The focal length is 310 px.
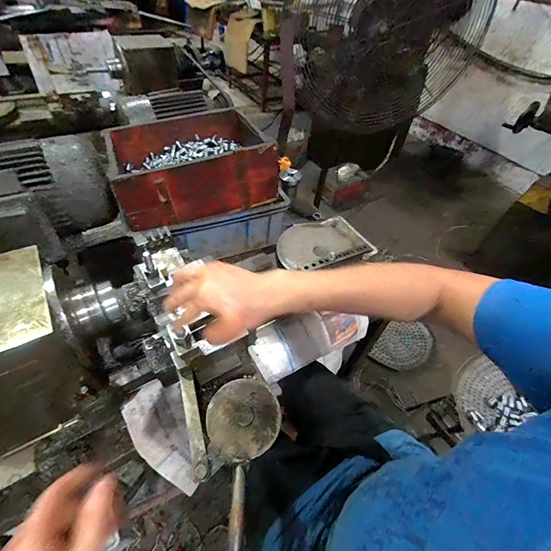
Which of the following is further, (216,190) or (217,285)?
(216,190)

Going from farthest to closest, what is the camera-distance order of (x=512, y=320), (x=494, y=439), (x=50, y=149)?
(x=50, y=149), (x=512, y=320), (x=494, y=439)

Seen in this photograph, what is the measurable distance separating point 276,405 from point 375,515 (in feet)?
0.546

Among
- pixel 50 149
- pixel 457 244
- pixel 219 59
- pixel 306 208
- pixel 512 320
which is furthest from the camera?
pixel 457 244

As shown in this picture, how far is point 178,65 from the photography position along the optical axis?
3.827 feet

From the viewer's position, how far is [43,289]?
36.7 centimetres

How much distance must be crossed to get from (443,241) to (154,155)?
1845 mm

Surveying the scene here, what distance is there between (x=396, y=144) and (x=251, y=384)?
2.621 metres

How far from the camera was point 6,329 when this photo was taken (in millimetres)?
331

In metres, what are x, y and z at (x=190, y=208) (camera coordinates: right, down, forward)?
(-0.189, -0.149, 0.682)

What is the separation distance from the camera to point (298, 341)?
2.120 ft

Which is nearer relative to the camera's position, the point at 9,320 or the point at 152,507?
the point at 9,320

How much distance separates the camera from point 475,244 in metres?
1.916

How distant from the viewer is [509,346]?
28.4cm

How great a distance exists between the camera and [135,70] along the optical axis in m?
1.054

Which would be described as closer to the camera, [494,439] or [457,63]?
[494,439]

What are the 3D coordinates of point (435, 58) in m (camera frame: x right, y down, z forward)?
(1.106, -1.496, 2.110)

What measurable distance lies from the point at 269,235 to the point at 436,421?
1.955 feet

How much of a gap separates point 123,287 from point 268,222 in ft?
1.254

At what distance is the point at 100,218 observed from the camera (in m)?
0.629

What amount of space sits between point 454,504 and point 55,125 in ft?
4.594

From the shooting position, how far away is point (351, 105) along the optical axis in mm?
2203

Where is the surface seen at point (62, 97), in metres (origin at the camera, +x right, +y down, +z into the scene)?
(-0.706, -0.588, 1.011)
